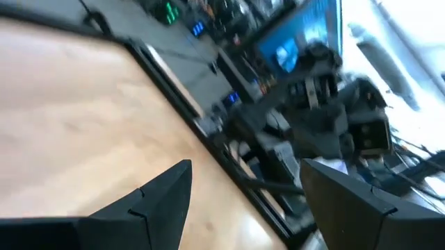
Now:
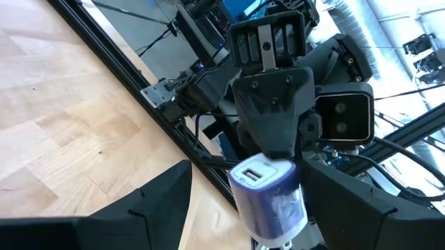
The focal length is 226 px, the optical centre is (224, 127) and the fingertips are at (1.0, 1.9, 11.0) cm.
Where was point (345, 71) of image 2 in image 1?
[366, 103]
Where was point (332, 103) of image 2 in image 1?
[358, 127]
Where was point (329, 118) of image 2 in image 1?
[358, 137]
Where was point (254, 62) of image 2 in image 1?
[302, 102]
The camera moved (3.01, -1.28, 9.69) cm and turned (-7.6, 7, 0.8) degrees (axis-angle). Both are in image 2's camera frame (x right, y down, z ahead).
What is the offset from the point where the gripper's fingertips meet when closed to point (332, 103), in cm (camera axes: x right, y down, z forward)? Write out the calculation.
Same point in image 1: (358, 127)
Lens distortion: small, but there's too little parallax to triangulate reliably
Estimated depth ≈ 19.4 cm
Right of the camera = (x - centre x) * depth / focal length = (332 - 224) * 19.4 / 226 = 9.3 cm
Down from the camera = (y - centre y) * depth / focal length = (103 - 127) * 19.4 / 226 = -2.1 cm
From the fingertips = (right, down, depth) - fingertips = (9.3, -2.1, 19.4) - (1.0, 1.9, 11.0) = (8.3, -4.0, 8.4) cm
If I closed now, would that point be between the fingertips? no
